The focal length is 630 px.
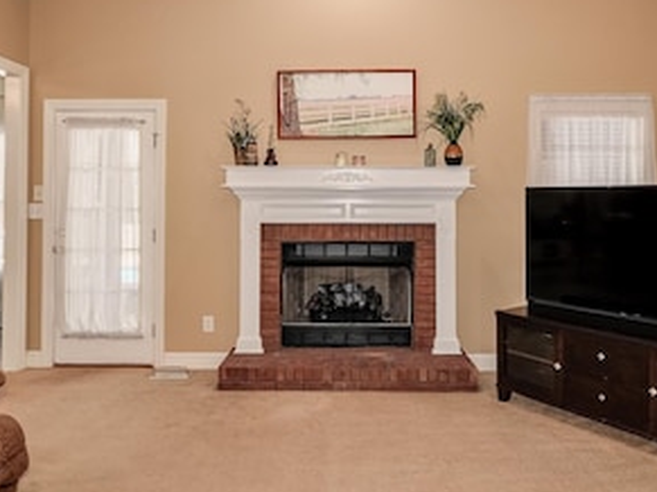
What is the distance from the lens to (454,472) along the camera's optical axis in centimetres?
299

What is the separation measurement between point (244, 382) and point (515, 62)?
3.22 meters

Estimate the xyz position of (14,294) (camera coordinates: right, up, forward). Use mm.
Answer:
(-2442, -388, 5014)

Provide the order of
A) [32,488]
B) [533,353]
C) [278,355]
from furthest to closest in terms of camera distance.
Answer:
[278,355] → [533,353] → [32,488]

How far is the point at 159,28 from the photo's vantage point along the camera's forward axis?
511cm

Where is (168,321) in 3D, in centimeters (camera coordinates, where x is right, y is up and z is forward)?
(-128, -61, 509)

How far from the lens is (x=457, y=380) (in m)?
4.32

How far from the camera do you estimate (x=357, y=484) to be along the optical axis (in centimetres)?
288

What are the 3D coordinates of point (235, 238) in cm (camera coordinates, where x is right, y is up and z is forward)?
(-73, 6, 508)

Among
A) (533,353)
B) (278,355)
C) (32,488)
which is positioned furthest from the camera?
(278,355)

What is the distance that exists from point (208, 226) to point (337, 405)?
1860 millimetres

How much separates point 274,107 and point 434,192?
145 cm

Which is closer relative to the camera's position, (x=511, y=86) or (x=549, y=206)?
(x=549, y=206)

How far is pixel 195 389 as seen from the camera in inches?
177

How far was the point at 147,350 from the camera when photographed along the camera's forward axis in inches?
200

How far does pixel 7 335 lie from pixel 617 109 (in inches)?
200

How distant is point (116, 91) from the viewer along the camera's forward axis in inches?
202

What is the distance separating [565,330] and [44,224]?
158 inches

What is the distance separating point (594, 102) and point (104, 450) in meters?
4.23

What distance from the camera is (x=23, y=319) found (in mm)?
5051

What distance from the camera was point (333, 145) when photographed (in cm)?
501

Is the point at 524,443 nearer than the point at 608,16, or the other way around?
the point at 524,443

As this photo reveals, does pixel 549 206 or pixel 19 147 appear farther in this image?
pixel 19 147
